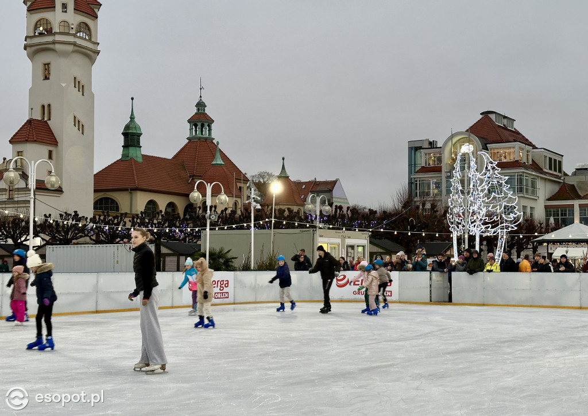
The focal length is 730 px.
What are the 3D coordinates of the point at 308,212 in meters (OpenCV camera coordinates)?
(0.60, 0.18, 29.95)

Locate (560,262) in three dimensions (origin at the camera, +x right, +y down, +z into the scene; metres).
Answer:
(8.51, 1.75, 23.50)

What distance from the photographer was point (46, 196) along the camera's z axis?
61.0m

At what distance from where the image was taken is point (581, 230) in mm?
27172

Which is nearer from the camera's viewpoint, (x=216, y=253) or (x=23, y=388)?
(x=23, y=388)

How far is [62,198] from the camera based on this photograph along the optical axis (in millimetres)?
62156

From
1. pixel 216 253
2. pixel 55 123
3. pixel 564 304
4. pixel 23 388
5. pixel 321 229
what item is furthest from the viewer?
pixel 55 123

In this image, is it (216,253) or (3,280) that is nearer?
(3,280)

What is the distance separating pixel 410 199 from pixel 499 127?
562 inches

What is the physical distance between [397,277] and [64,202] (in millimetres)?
43509

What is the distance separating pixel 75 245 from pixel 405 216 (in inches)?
1162

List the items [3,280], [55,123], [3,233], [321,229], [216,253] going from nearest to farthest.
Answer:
[3,280]
[216,253]
[321,229]
[3,233]
[55,123]

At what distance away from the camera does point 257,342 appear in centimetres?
1258

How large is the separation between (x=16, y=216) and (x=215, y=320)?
45061mm

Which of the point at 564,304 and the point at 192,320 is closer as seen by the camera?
the point at 192,320

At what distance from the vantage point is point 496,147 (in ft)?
247

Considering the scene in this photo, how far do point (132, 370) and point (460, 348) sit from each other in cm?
538

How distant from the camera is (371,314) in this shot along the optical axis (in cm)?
1927

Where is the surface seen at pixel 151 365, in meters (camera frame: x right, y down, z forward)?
(-1.73, 1.91, 8.91)

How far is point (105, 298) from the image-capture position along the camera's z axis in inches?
810

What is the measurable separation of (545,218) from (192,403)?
73.8m

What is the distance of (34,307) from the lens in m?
18.6

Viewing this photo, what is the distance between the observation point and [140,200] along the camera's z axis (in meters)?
79.6
